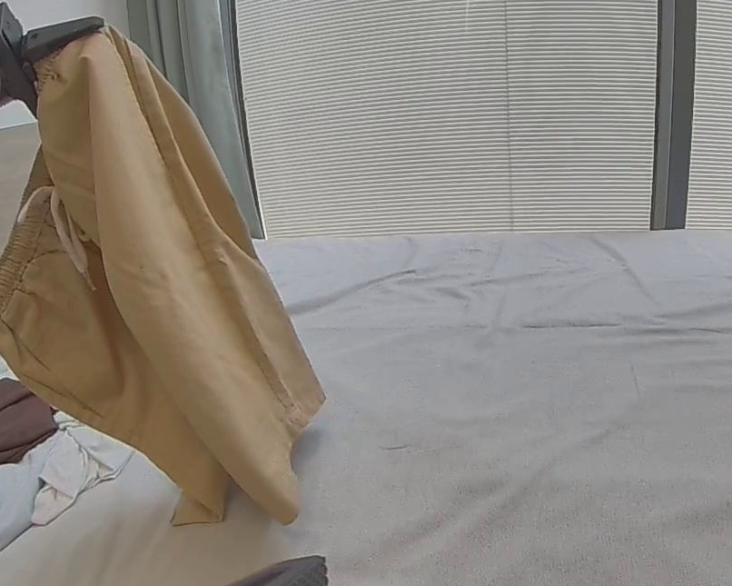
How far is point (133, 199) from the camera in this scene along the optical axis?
0.396m

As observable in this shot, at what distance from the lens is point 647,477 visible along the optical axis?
0.372 meters

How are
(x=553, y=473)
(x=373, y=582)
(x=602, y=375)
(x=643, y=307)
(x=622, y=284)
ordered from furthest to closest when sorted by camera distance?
(x=622, y=284)
(x=643, y=307)
(x=602, y=375)
(x=553, y=473)
(x=373, y=582)

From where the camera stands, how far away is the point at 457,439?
51.0cm

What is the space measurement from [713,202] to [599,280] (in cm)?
66.6

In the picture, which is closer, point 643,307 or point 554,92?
point 643,307

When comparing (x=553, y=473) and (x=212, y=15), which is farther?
(x=212, y=15)

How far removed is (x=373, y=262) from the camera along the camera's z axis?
1.223 metres

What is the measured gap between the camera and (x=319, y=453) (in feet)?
1.788

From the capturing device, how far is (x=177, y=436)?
471mm

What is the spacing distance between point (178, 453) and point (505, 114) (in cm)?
132.3

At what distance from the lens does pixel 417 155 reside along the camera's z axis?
1.537m

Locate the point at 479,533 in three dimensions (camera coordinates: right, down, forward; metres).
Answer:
(0.088, 0.211, 0.377)

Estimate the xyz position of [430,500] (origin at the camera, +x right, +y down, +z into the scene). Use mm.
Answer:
(54, 199, 432)

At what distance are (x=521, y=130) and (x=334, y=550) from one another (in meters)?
1.343

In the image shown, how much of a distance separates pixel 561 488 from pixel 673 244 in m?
0.936

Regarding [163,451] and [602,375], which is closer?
[163,451]

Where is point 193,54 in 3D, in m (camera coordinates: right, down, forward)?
(-0.576, -0.729, 1.454)

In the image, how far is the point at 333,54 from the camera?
1525mm

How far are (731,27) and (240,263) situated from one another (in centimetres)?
142.0

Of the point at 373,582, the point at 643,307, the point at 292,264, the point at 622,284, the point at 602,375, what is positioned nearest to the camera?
the point at 373,582

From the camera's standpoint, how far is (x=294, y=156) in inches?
66.10

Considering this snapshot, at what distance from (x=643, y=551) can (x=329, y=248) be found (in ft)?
3.935
